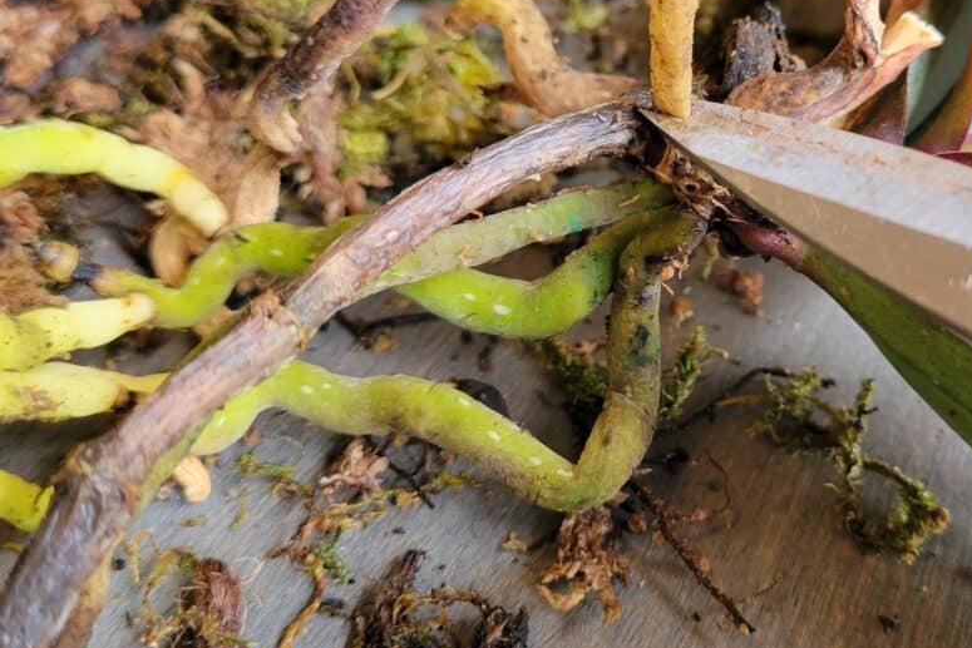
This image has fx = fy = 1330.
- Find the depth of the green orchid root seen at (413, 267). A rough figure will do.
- 0.12 m.
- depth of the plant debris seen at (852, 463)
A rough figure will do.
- The depth is 0.13 m.
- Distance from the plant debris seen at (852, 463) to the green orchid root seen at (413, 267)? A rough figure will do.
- It's about 0.05 m.
